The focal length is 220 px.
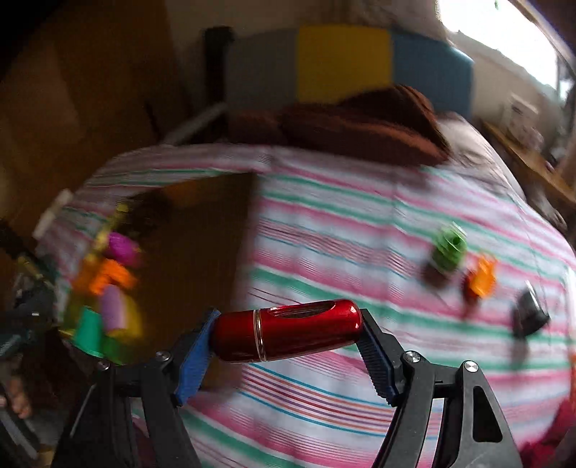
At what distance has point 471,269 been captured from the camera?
9.05 inches

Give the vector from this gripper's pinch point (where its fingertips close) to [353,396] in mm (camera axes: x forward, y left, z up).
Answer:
(38, -61, -97)

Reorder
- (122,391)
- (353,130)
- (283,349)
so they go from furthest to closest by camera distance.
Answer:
(353,130), (283,349), (122,391)

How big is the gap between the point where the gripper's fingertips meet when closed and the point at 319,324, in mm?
35

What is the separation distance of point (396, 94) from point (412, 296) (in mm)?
494

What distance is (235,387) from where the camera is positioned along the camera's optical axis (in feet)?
0.590

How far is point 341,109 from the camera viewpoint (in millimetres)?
505

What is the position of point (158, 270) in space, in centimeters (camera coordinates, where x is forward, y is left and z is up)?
(28.1, 18.3, -2.6)

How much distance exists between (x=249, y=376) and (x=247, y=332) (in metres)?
0.126

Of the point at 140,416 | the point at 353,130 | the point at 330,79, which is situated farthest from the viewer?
the point at 330,79

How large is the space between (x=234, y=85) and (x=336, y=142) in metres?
0.790

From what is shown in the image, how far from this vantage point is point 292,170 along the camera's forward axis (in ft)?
1.256

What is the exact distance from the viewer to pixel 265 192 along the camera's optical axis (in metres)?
0.350

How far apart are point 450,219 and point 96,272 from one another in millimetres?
580

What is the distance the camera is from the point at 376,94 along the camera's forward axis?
45.0 cm

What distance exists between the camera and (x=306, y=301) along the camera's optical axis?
0.233 metres

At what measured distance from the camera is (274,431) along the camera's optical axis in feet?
0.495

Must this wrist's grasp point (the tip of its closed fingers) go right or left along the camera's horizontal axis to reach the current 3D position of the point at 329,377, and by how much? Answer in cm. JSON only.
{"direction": "right", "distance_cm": 3.9}

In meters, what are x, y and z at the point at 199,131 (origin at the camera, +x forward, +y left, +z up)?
(0.843, 0.391, 0.545)

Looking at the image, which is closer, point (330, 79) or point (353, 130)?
point (353, 130)

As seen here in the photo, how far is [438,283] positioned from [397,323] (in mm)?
83

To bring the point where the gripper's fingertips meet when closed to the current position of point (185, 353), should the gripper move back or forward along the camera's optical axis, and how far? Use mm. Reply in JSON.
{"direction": "back", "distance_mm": 57}

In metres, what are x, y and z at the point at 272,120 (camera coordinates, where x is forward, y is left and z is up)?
(0.446, 0.032, 0.305)

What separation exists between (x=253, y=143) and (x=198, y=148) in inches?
6.44

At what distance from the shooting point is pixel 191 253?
291 mm

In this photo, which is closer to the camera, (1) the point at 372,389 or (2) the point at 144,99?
(1) the point at 372,389

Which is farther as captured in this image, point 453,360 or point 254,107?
point 254,107
